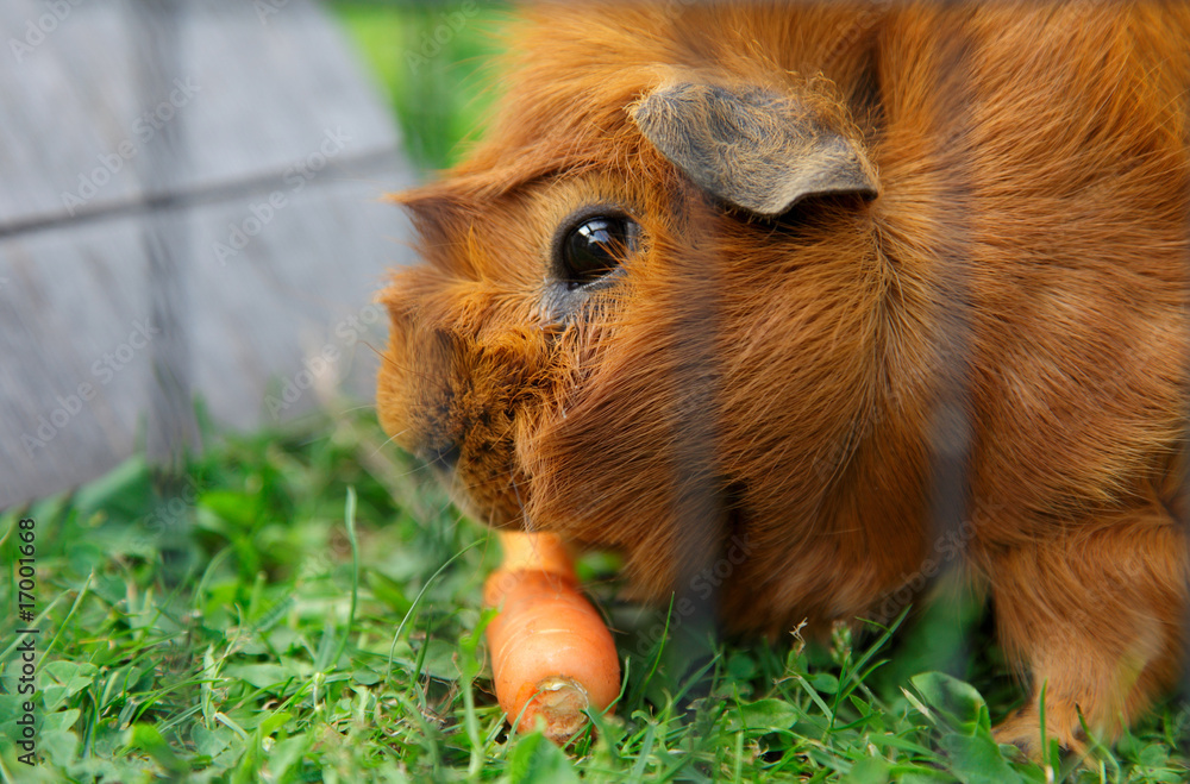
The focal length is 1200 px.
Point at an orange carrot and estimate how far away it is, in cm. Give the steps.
Position in the image: (547, 639)
Edge pixels: (519, 532), (569, 737)
Size in pixels = sqrt((569 - 519)^2 + (737 - 532)^2) = 211 px
Actual size: about 3.6 cm
Depth = focal length * actual size / size in pixels = 1200 * 3.6 / 211 = 20.5 cm
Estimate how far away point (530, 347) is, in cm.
19.9
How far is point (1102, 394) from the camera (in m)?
0.20
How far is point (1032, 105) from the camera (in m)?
0.20
